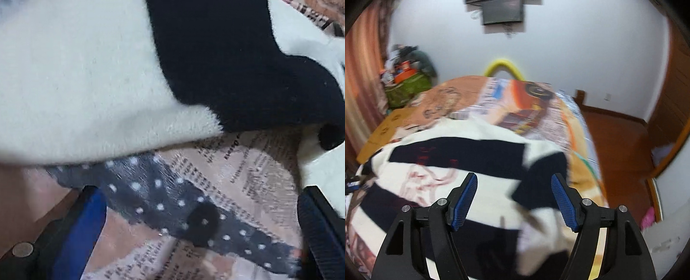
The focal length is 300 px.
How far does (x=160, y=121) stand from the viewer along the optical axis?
0.126m

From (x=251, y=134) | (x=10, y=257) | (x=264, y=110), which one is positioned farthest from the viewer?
(x=251, y=134)

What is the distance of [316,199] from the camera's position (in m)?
0.095

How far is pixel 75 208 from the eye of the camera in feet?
0.321

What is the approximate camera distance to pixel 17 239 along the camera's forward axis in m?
0.099

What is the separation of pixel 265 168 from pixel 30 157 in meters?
0.131

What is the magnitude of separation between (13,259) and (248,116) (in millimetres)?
111

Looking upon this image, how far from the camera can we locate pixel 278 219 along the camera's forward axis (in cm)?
16.7

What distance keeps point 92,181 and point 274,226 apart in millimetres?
107

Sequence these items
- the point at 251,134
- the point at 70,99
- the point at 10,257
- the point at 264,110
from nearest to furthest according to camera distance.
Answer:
1. the point at 10,257
2. the point at 70,99
3. the point at 264,110
4. the point at 251,134

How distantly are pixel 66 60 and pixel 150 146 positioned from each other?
5.2cm

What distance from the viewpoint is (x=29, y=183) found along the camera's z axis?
0.109m

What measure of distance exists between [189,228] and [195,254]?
13mm

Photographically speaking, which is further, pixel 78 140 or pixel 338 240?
pixel 78 140

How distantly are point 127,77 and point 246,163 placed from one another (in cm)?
8.7

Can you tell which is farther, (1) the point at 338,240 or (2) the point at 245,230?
(2) the point at 245,230

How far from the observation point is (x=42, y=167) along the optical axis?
0.114m

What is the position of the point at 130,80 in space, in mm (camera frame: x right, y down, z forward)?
(-17, -25, 121)

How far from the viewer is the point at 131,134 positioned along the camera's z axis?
12.4 centimetres

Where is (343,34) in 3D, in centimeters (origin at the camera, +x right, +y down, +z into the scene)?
(21.8, -13.3, 31.6)

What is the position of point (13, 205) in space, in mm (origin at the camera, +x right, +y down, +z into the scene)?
(-62, 27, 102)

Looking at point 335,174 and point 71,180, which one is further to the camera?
point 335,174

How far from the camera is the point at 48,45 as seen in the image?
112mm
